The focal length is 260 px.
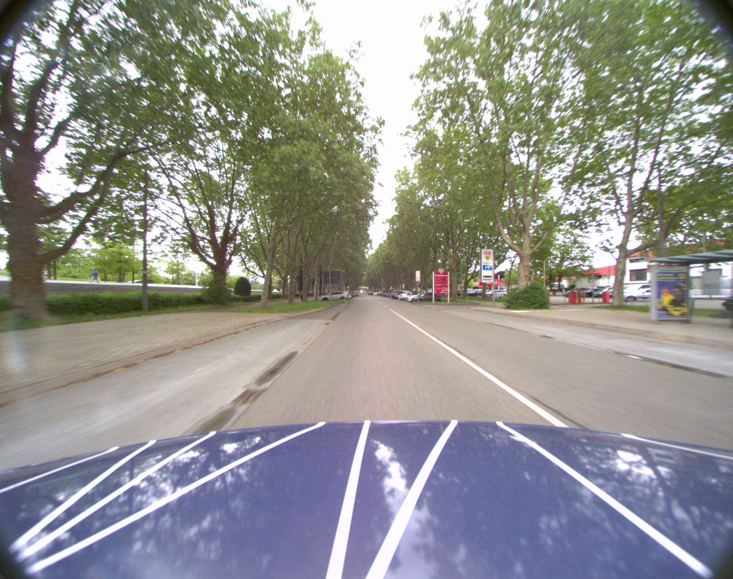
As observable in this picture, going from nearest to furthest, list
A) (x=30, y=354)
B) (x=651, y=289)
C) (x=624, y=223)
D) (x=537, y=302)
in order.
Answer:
(x=30, y=354) → (x=651, y=289) → (x=537, y=302) → (x=624, y=223)

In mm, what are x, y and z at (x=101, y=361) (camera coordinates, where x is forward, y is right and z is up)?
(5565, -5753, -1496)

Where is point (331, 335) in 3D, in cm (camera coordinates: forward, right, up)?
(998, -141, -166)

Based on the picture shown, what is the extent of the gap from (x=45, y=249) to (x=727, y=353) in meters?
22.9

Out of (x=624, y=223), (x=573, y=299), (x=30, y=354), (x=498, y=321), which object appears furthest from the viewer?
(x=573, y=299)

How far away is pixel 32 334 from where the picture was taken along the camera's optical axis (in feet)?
29.6

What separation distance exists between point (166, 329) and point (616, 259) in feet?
90.2

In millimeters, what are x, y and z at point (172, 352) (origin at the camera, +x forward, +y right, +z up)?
(6675, -5082, -1558)

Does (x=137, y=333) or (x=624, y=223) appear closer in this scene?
(x=137, y=333)

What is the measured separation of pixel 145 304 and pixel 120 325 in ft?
21.1

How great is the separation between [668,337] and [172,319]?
1993 cm

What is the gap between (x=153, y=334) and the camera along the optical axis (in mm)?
8874

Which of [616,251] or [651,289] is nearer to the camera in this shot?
[651,289]

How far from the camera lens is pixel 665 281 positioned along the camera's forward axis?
959 cm

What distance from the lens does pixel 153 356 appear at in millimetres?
6091

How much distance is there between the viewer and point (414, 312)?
18579mm

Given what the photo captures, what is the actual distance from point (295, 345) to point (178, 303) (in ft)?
58.0

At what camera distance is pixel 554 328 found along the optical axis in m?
11.2

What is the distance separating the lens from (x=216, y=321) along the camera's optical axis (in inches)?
482

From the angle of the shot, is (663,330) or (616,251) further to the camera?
(616,251)

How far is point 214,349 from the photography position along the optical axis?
298 inches

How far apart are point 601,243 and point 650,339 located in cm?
1396

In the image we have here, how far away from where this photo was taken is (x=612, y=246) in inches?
760
